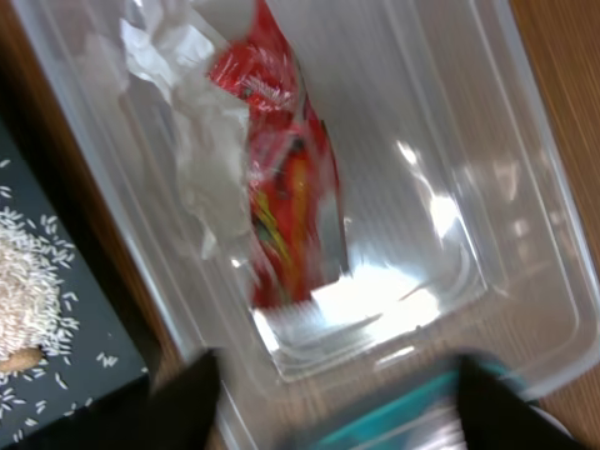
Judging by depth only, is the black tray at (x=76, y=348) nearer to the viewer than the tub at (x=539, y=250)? no
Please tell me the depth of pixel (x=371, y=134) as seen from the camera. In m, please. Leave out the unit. 0.270
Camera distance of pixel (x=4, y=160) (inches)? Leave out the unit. 10.5
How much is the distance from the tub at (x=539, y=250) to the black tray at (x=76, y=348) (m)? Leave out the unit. 0.289
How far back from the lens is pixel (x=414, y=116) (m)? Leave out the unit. 0.269
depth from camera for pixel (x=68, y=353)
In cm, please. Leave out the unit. 27.6
